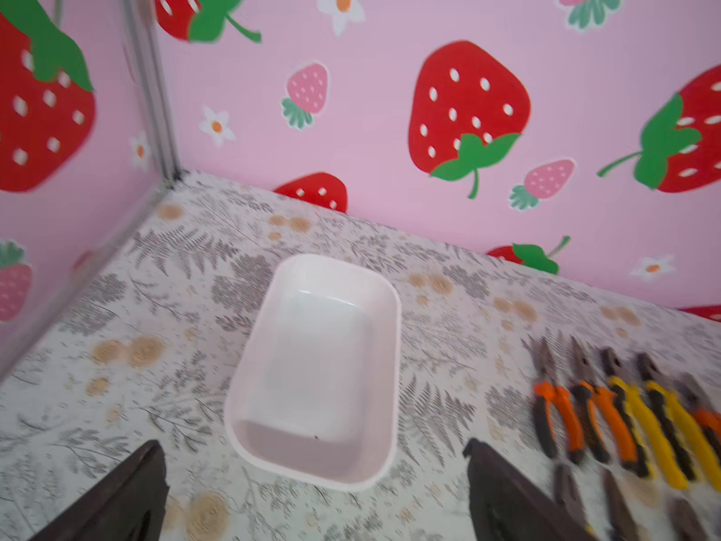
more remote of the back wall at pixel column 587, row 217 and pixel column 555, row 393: back wall at pixel column 587, row 217
